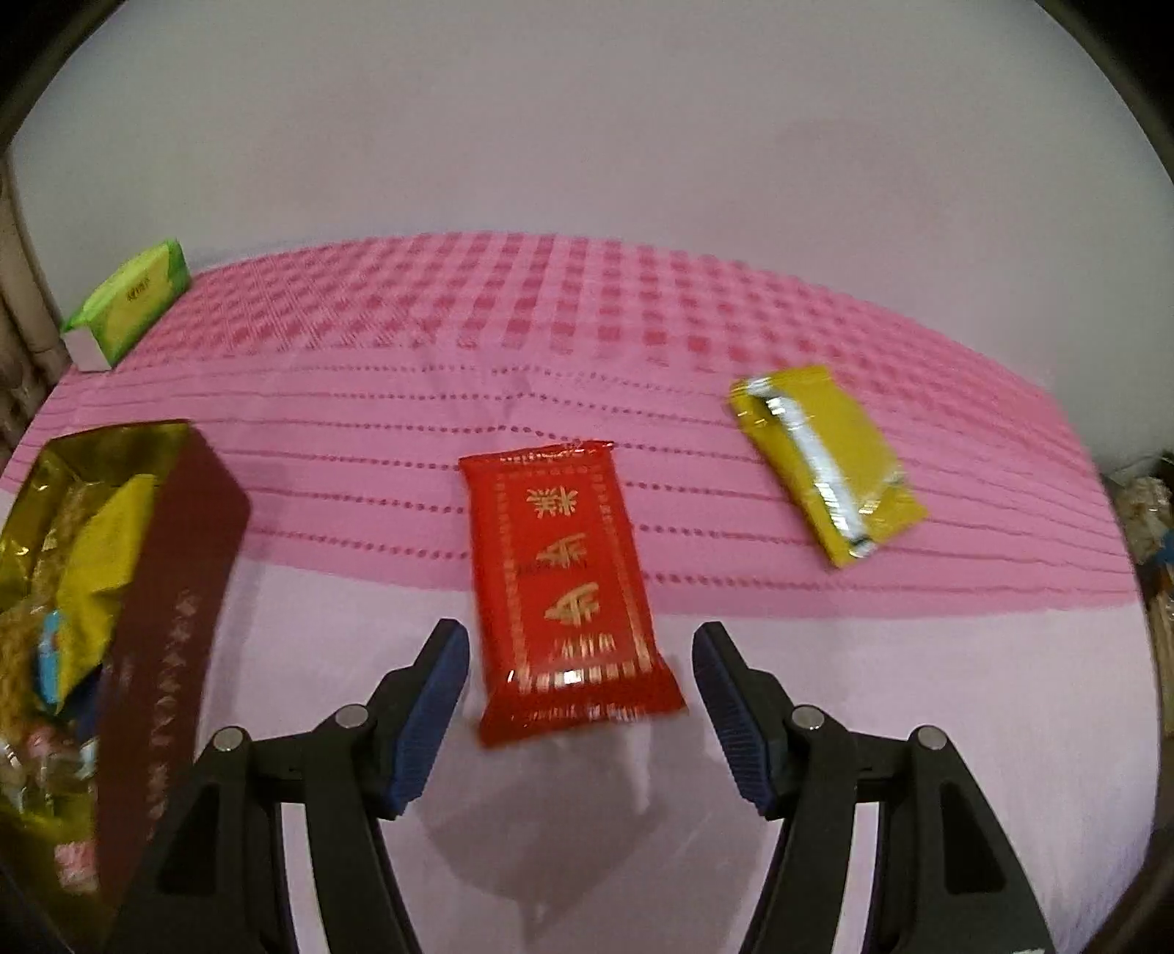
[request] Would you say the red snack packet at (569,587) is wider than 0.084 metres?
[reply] nope
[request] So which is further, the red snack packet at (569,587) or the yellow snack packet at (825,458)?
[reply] the yellow snack packet
